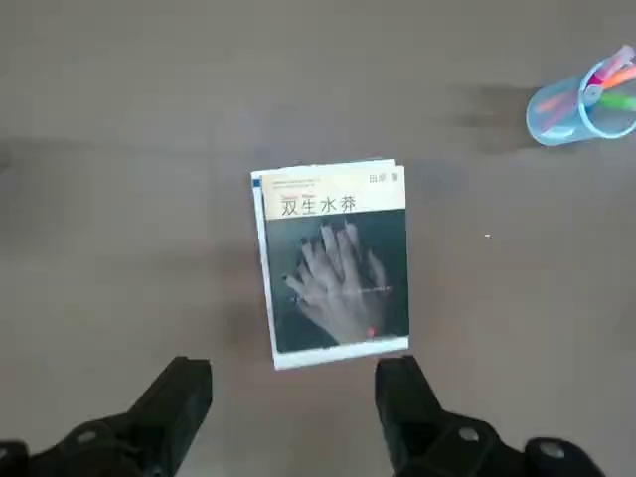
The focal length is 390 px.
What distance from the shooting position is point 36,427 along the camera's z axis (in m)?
0.47

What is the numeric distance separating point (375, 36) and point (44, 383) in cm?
59.1

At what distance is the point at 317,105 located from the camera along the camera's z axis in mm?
479

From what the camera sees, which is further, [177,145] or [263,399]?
[263,399]

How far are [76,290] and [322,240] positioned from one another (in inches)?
11.87

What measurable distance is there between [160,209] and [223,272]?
108 mm

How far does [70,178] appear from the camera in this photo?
441 mm

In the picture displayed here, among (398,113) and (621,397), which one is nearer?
(398,113)

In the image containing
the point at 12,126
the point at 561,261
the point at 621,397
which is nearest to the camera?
the point at 12,126

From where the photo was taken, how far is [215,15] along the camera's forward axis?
1.464ft

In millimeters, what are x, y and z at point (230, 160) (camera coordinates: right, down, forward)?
(-111, -100, 469)

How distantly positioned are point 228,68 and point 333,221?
8.75 inches

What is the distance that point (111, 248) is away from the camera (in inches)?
18.04

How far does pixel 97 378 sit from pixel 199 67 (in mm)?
399

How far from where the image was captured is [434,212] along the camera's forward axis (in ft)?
1.72

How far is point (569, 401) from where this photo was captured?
0.60 metres

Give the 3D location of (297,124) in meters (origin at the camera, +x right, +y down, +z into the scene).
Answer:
(-0.029, -0.147, 0.478)

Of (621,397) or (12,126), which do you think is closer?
(12,126)

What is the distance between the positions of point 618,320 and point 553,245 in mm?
176

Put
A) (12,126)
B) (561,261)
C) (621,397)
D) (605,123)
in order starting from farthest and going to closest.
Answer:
1. (621,397)
2. (561,261)
3. (605,123)
4. (12,126)

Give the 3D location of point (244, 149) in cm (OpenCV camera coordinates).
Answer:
(-9.3, -11.4, 47.1)

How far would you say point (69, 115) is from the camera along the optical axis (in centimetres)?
43.3

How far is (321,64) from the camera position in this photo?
473 millimetres
